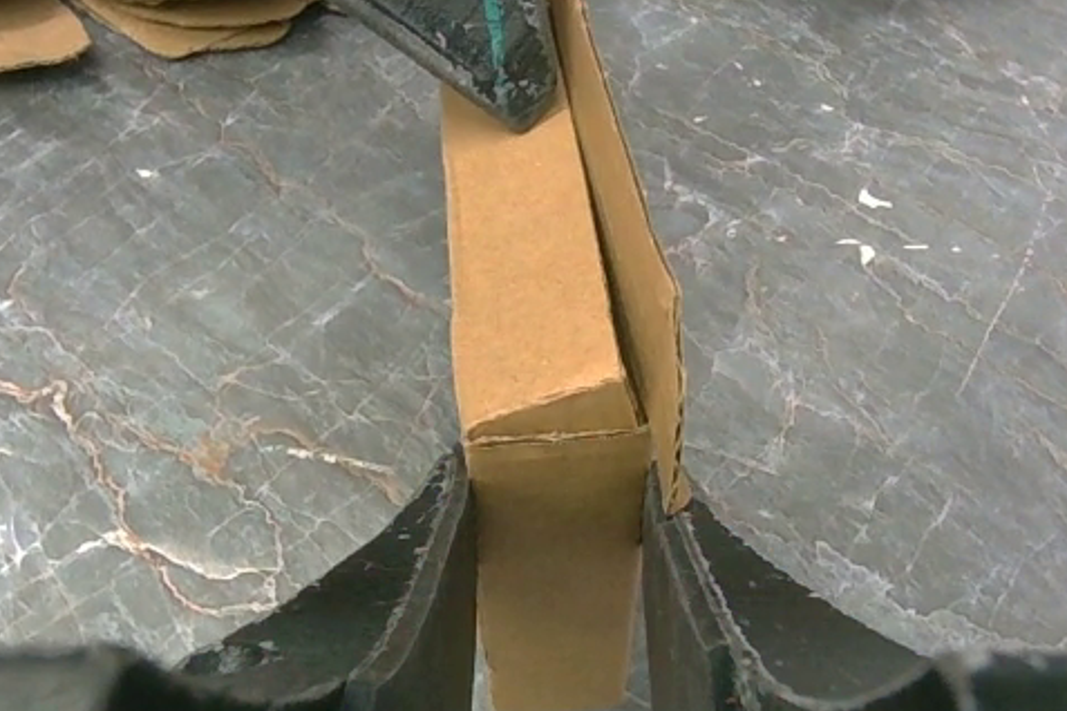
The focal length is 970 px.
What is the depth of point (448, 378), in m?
0.256
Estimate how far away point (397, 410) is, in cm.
24.9
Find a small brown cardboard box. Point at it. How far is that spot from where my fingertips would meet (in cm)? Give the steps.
Where the fingertips would meet: at (562, 476), depth: about 15.0 cm
Small brown cardboard box: at (567, 309), depth: about 14.1 cm
Ahead = object depth - fingertip depth = 14.1 - 15.0 = -0.9 cm
Right of the fingertips: about 0.1 cm
Down from the fingertips: about -2.5 cm
Distance = sqrt(ahead^2 + right^2 + down^2) = sqrt((-0.9)^2 + 0.1^2 + (-2.5)^2) = 2.7 cm
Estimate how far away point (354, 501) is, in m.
0.233
